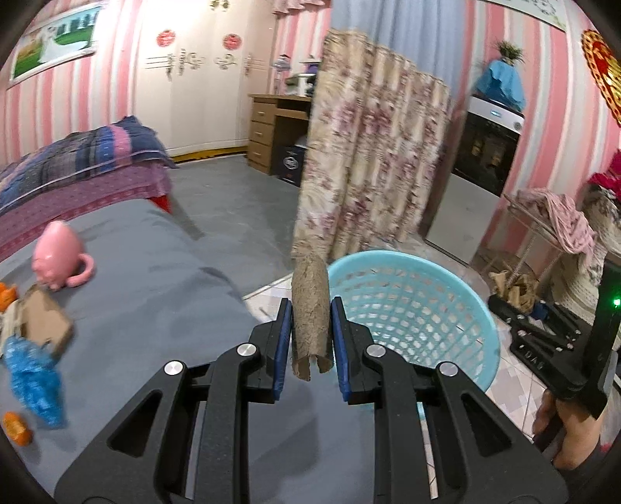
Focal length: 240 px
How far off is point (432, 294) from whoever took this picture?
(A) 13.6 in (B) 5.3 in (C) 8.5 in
A

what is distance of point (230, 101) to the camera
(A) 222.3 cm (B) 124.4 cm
A

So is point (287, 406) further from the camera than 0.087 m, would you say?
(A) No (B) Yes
B

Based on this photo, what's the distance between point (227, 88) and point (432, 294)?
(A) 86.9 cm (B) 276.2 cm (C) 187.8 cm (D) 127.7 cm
B

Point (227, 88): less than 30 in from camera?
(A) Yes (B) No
B

